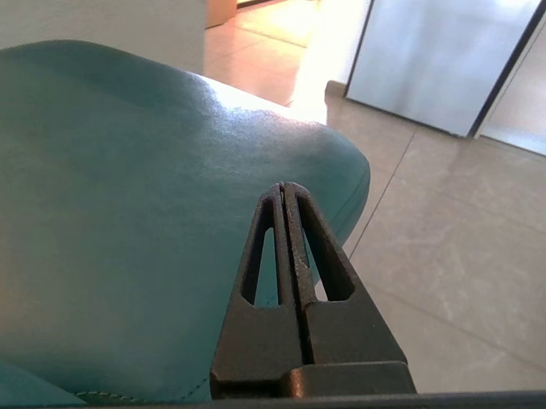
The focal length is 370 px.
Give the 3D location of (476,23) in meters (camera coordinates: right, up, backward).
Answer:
(0.834, 0.747, -1.538)

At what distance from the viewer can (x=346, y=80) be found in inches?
78.72

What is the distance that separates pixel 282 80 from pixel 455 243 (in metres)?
1.275

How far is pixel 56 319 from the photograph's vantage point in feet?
0.561

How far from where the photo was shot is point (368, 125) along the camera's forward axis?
178.9 centimetres

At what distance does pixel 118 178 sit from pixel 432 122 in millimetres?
1836

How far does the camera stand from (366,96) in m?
1.911

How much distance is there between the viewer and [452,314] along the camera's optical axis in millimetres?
999

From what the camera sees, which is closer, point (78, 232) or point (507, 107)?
point (78, 232)

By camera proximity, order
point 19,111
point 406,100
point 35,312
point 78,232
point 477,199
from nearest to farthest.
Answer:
1. point 35,312
2. point 78,232
3. point 19,111
4. point 477,199
5. point 406,100

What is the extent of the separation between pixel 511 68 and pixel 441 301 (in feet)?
3.693

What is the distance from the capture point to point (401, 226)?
4.100ft

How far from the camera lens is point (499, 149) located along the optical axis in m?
1.824

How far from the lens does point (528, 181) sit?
1623mm

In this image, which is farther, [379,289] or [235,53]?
[235,53]

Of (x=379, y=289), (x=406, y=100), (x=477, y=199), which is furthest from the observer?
(x=406, y=100)

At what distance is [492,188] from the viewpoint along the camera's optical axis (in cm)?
153.5

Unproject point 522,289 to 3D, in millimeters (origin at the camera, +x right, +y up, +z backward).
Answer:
(741, -253, -1117)

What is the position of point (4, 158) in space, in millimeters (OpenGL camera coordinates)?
(-195, 34, -256)

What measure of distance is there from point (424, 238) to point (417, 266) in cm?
14.3

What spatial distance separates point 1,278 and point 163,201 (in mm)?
100

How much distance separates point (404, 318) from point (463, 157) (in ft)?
3.395

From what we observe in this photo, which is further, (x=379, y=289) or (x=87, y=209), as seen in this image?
(x=379, y=289)
